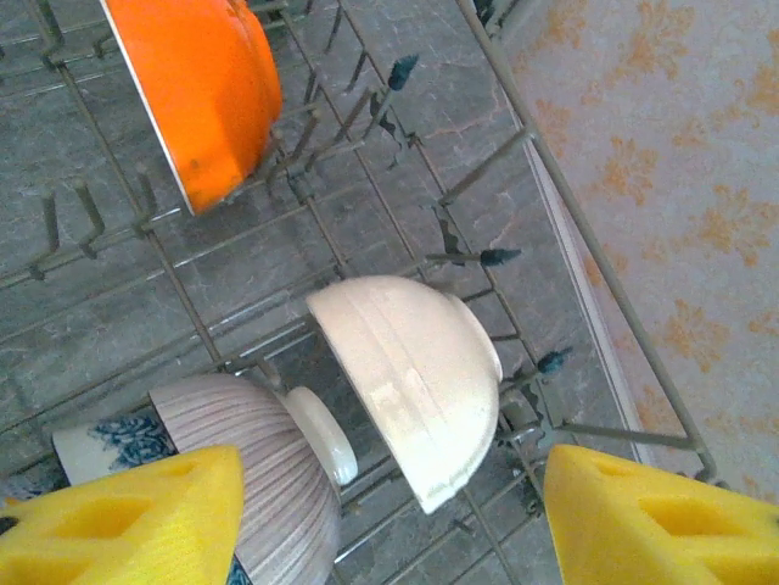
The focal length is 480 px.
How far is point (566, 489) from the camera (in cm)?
8.4
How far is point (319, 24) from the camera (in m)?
0.358
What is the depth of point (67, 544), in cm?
5.8
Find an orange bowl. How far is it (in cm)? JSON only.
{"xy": [206, 85], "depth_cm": 18.0}
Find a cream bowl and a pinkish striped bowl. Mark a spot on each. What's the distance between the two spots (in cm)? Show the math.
Cream bowl: at (414, 378), depth ≈ 18.2 cm
Pinkish striped bowl: at (262, 480), depth ≈ 16.3 cm
Offset in the image plane ≈ 6.2 cm
Depth offset = 18.2 - 16.3 = 1.9 cm
Distance = √(offset in the image plane² + depth offset²) = √(6.2² + 1.9²) = 6.5 cm
